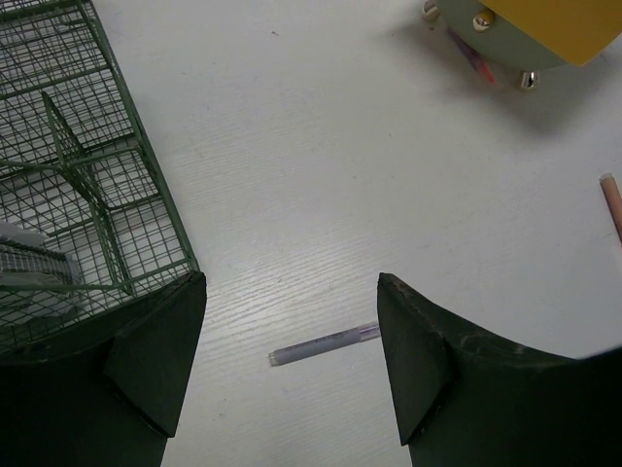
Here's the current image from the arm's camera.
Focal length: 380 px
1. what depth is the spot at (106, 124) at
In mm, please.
405 mm.
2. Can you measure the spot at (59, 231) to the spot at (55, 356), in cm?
I'd say 34.1 cm.
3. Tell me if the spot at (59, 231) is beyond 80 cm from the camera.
nope
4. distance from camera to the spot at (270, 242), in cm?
Estimated at 36.8 cm.
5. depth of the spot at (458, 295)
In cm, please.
It's 36.1 cm away.
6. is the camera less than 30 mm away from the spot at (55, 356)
nope
